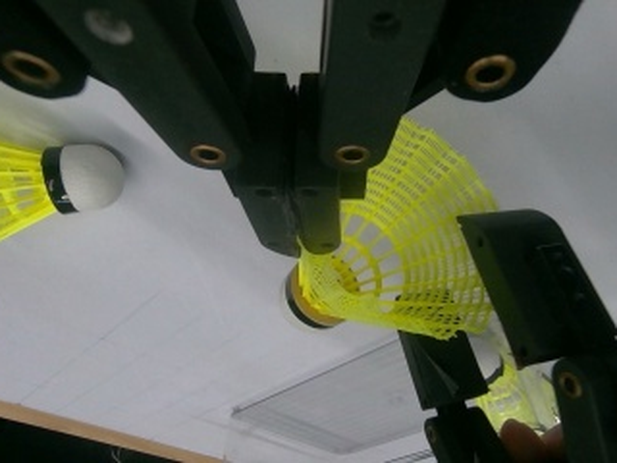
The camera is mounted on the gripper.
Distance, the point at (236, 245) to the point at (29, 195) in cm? 8.9 cm
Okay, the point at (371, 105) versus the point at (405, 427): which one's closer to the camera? the point at (371, 105)
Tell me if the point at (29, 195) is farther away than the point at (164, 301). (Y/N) N
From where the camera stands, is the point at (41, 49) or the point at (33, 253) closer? the point at (41, 49)
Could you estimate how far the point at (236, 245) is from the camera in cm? 21.8 cm
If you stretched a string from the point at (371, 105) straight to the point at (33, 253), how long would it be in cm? 22.8 cm
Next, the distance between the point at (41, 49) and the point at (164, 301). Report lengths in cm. 21.5 cm
